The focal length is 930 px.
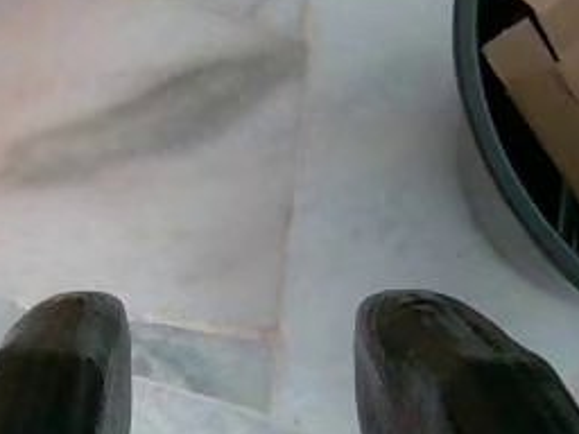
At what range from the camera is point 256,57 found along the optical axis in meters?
0.712

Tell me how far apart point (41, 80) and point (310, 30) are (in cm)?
21.6

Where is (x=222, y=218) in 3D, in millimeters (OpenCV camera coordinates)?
(-52, 0, 697)

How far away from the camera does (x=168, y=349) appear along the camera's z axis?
2.246 ft

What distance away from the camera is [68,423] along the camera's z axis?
67 millimetres

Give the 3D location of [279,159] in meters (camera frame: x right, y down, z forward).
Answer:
(-0.010, -0.044, 0.700)

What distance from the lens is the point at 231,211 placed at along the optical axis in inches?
27.45

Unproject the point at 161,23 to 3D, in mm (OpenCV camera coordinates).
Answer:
(-102, -152, 722)

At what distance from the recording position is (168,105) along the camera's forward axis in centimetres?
71.3

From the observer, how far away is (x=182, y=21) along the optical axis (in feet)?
2.365

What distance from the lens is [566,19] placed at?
1.575 feet

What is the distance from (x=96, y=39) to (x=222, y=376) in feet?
0.929

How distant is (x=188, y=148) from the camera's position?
707 millimetres

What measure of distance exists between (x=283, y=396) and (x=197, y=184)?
172mm

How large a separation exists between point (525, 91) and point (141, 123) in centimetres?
32.2

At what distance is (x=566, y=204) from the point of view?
0.562 m

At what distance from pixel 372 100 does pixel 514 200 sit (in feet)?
1.058

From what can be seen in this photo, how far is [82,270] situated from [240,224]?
0.420 feet
